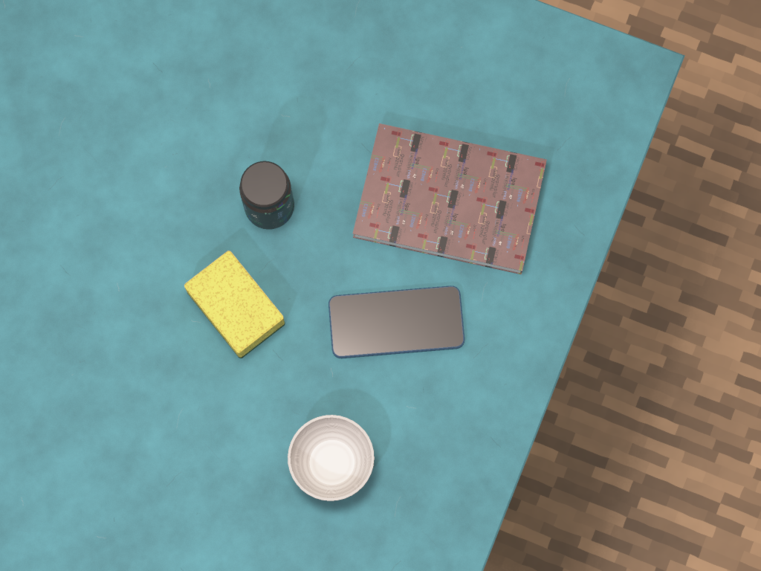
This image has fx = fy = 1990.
Q1. Can you tell how far the bowl at (331, 457) is from the camera? In metres, please. Reply in plain English.
A1. I'd say 2.36m.

Q2. Measure how far the phone at (396, 322) and the jar at (267, 195) are from each other. In metres, please. Reply in plain English.
A2. That's roughly 0.22m.

Q3. Does the point at (502, 256) lie beyond 1m of the camera?
A3. Yes.

Q4. I want to know how far the phone at (396, 322) is from the camera. In metres, please. Reply in plain English.
A4. Depth: 2.40m.

